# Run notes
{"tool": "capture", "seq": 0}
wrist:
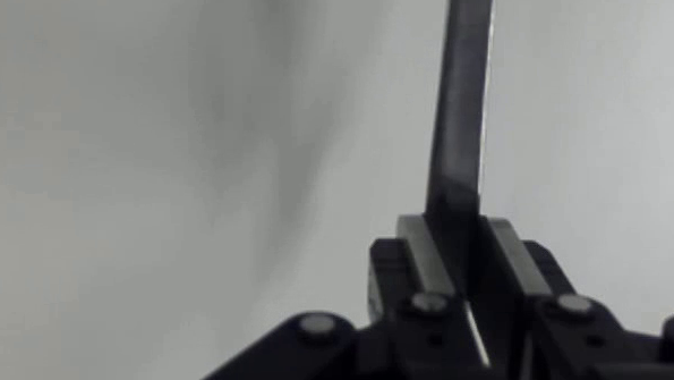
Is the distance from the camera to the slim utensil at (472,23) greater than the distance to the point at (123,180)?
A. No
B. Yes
A

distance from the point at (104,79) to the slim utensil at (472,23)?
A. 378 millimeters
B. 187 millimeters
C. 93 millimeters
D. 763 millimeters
C

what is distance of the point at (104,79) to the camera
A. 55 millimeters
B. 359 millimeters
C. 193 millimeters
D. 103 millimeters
C

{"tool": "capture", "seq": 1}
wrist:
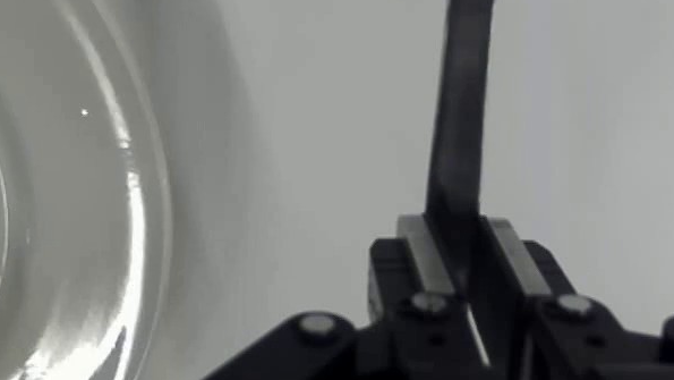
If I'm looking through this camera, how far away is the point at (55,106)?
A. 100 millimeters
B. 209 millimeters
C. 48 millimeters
B

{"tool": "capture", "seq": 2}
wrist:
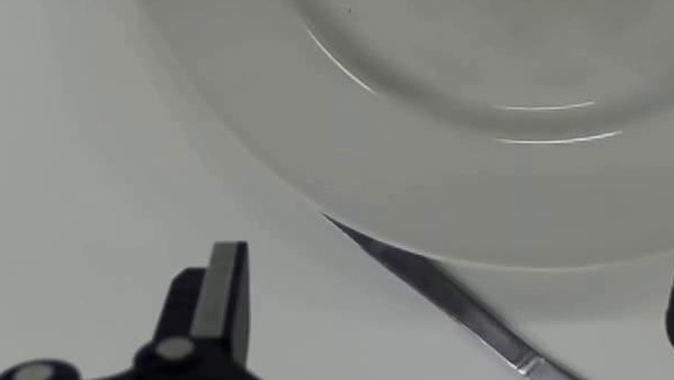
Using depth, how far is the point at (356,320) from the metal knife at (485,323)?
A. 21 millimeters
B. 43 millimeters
B

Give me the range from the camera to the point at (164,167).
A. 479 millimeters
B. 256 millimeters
B

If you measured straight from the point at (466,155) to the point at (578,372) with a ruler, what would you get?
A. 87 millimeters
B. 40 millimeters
A

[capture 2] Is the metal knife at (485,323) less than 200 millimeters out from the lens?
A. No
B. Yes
A

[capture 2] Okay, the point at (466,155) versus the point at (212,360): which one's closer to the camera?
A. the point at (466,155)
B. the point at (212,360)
B

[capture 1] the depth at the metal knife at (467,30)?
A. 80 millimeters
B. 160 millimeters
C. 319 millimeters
B

